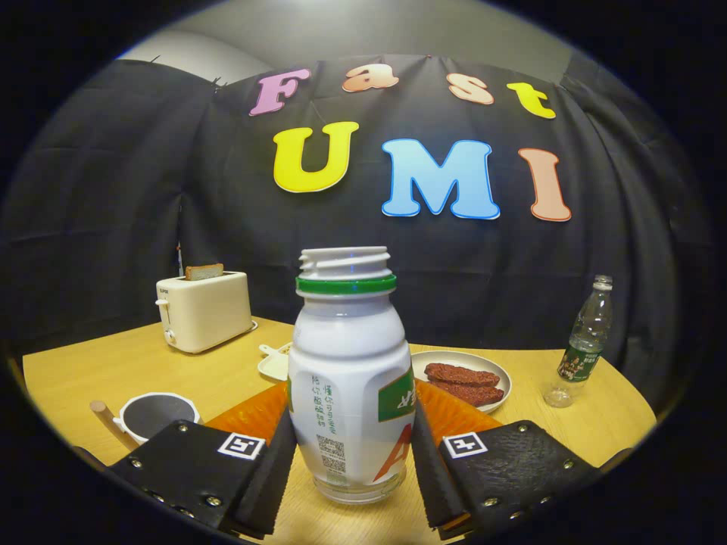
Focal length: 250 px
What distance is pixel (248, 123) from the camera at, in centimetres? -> 82.4 cm
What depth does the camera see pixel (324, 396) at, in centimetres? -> 8.3 cm
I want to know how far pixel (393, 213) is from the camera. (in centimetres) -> 70.4 cm
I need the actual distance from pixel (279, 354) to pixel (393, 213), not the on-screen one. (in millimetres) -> 527 mm
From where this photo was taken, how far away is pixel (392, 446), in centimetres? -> 8.7 cm
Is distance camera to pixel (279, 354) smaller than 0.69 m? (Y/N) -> Y
